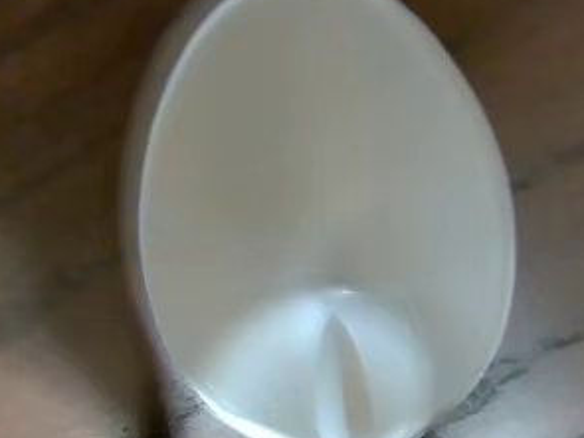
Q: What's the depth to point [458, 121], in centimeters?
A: 6.7 cm.
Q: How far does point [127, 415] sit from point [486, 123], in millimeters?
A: 62 mm.
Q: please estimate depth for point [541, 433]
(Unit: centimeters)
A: 9.4 cm.
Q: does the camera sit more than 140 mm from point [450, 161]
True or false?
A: False.
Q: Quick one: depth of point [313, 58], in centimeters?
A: 6.4 cm.
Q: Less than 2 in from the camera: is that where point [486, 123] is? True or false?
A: False.
